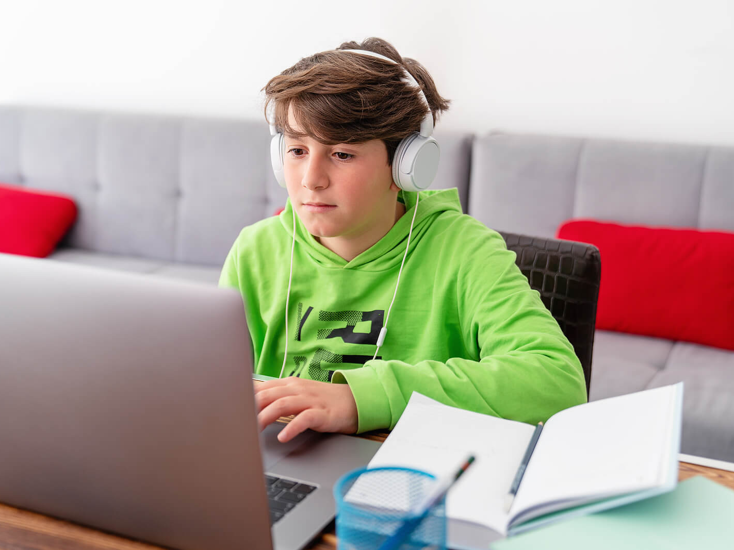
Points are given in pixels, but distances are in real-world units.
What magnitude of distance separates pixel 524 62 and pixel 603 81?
0.26 metres

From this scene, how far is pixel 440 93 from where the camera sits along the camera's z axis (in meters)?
2.50

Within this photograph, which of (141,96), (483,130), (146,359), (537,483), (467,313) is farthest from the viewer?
(141,96)

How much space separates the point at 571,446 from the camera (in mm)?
667

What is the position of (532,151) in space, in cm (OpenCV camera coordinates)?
(50, -38, 218)

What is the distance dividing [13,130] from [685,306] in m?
2.49

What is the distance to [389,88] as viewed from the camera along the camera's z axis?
1.06 metres

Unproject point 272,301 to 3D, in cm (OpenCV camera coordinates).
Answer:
(-16, 5, 122)

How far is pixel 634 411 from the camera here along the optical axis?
2.26 ft

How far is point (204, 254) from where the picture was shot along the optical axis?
2.60 m

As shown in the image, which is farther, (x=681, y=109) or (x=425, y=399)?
(x=681, y=109)

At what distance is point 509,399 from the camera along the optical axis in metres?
0.83

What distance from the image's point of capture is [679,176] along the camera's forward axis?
6.67 feet

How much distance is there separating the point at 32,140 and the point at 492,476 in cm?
264

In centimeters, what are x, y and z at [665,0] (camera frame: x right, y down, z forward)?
(90, -83, 214)

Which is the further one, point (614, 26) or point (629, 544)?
point (614, 26)

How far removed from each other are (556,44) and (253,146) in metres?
1.06

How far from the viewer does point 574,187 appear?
2137 millimetres

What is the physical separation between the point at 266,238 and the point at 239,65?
169 cm

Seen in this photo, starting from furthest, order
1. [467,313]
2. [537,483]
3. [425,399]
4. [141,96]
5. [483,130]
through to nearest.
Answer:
[141,96], [483,130], [467,313], [425,399], [537,483]

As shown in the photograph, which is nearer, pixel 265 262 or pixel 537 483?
pixel 537 483

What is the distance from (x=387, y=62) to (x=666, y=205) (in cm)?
129

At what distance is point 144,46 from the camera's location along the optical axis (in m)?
2.87
